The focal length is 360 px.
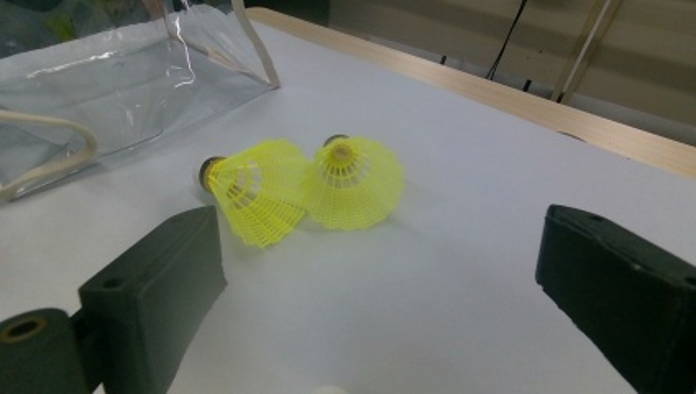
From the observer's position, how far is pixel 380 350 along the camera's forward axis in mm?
179

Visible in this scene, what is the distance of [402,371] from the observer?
6.77 inches

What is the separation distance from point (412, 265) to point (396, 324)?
0.132ft

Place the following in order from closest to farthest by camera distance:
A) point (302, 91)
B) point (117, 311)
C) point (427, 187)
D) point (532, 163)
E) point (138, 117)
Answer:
point (117, 311) → point (427, 187) → point (532, 163) → point (138, 117) → point (302, 91)

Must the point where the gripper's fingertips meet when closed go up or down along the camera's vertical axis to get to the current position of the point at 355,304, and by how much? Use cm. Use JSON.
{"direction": "down", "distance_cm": 5.3}

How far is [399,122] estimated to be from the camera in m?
0.33

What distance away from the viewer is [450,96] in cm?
36.6

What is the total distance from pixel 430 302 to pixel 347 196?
83 mm

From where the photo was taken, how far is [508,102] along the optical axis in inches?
15.91

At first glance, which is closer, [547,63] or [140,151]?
[140,151]

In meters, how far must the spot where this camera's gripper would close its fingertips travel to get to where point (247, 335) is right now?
0.11

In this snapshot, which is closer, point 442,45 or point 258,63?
point 258,63

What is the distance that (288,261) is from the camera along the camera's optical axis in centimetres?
21.6

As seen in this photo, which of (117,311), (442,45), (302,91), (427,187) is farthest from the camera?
(442,45)

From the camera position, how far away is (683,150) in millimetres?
344

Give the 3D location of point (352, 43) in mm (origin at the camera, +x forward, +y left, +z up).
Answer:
(509, -7, 219)

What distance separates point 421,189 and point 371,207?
52 millimetres

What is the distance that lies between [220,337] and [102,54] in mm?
399

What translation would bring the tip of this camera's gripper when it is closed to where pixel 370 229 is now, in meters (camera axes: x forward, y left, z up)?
(0.124, -0.006, -0.015)

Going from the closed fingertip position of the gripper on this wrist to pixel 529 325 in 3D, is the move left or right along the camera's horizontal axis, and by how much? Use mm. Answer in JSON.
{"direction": "right", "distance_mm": 89}

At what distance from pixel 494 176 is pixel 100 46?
1.538ft

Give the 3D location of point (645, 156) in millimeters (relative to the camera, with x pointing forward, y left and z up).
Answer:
(333, -281, 37)

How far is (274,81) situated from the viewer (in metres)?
0.36

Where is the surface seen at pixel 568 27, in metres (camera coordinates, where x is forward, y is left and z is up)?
(1.154, -0.722, 0.552)

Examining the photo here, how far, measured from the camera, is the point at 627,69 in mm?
1129

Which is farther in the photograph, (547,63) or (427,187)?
(547,63)

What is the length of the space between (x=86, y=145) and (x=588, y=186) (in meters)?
0.38
